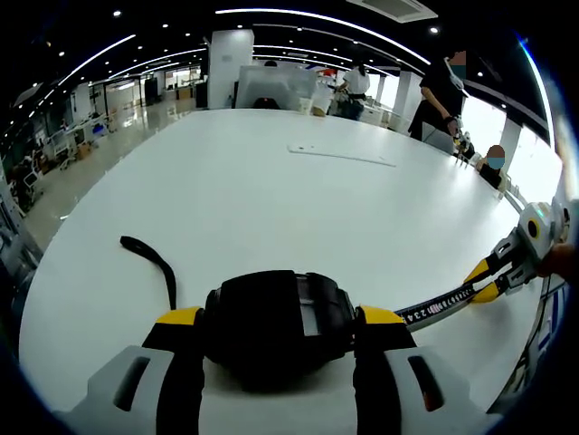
The spot at (x=174, y=91) has a depth from the camera of 397.5 centimetres.
From where the picture was taken, the black tape measure case at pixel (x=276, y=316) is about 7.1 centimetres away.
Measured from the camera, the closer of the spot at (x=217, y=122) and the power strip at pixel (x=347, y=154) is the power strip at pixel (x=347, y=154).
The spot at (x=185, y=218) sits 23.1 centimetres from the camera.
Looking at the spot at (x=412, y=87) and the spot at (x=266, y=165), the camera sits closer to the spot at (x=266, y=165).
The spot at (x=421, y=182) has a depth from the camera of 42.5 centimetres.
The straight-line distance between the black tape measure case at pixel (x=276, y=316) and the power strip at pixel (x=347, y=154) is 48.6 centimetres.
